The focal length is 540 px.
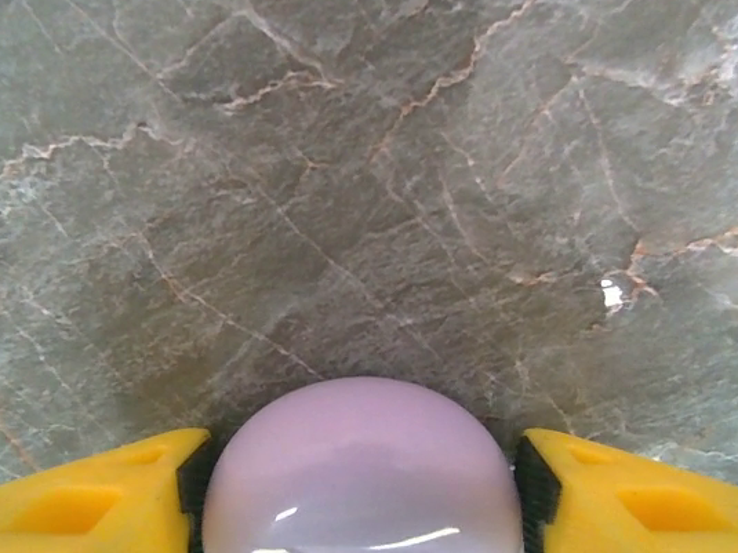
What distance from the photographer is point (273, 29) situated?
0.221 feet

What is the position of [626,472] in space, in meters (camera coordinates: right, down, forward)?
(0.035, 0.027, 0.074)

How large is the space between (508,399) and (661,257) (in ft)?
0.108

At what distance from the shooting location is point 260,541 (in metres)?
0.077

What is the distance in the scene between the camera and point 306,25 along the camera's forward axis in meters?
0.067

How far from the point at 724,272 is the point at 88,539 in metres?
0.093

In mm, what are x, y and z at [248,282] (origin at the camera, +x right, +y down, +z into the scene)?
(-18, 1, 82)

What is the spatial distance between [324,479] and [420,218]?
1.53 inches

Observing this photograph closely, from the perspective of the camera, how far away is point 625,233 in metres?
0.079

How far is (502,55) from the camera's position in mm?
69

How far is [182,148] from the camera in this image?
0.074 metres

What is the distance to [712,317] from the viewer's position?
0.086 m

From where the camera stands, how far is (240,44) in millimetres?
68

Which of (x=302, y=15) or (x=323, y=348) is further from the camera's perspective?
(x=323, y=348)

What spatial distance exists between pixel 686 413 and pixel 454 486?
4.5 cm
